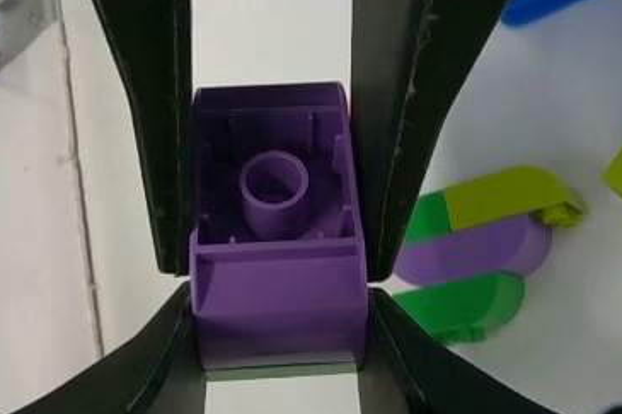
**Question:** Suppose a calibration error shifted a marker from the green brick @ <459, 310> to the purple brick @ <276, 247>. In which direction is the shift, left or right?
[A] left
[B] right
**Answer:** [A] left

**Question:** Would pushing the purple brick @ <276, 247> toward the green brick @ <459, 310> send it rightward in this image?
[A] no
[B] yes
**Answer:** [B] yes

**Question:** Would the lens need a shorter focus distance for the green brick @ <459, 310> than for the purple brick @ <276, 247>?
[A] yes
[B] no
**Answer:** [B] no

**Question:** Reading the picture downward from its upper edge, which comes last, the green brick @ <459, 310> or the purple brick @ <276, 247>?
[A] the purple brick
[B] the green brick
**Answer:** [B] the green brick

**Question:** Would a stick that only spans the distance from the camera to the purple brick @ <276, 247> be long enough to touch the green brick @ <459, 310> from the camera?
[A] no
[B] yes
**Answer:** [A] no

